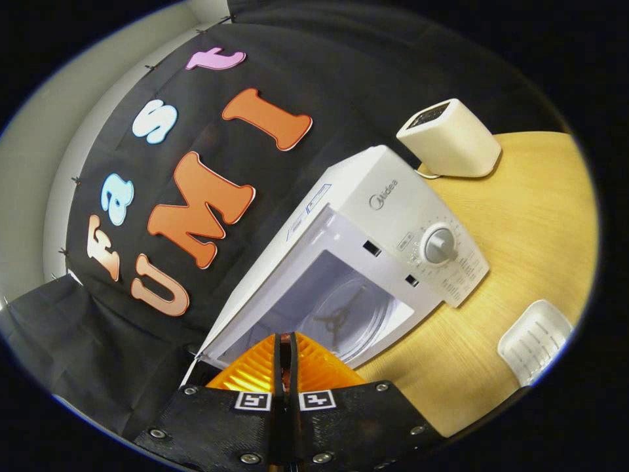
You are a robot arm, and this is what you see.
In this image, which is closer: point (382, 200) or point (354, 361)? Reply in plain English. The nearer one is point (382, 200).
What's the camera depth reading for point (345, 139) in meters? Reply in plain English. About 0.60 meters.
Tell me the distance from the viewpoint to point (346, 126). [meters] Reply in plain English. Maybe 0.59 meters.
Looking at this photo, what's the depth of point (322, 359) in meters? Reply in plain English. 0.10 meters.
